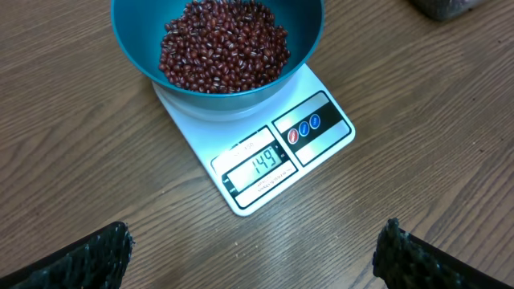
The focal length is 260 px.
**Before grasping the bowl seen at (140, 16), does the gripper need to go left? Write 1 for yes and 0 for no.**
1

**How far forward is the scale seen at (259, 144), measured from the fingertips along where the gripper points? Answer in a sentence.**
Along the tool axis, the scale sits beyond the tool tip by 16.1cm.

**pointing line of jaws within 3cm of the scale
Write 1 for yes and 0 for no.**
0

**According to the camera on the gripper, do we move up or down to point at the bowl? Answer in a sentence.**
To point straight at the bowl, the robot's hand shifts in its camera picture up.

**How long is a straight line from the fingertips to the display seen at (259, 164)? Answer in a sentence.**
Measured at the fingertips, my distance to the display seen at (259, 164) is 15.9cm.

**Going 9cm along the direction the fingers point: short of the bowl still? Write 1 for yes and 0 for no.**
1

